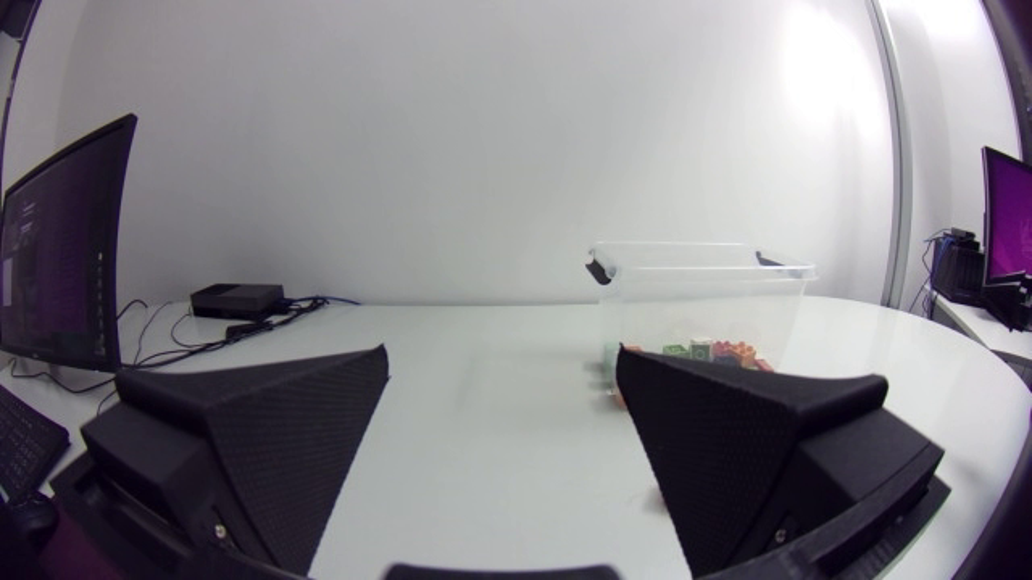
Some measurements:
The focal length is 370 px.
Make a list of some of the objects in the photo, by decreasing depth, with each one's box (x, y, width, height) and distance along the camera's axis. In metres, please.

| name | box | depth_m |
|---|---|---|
| orange block | [729, 342, 27, 25] | 0.363 |
| clear plastic storage box | [587, 242, 229, 132] | 0.346 |

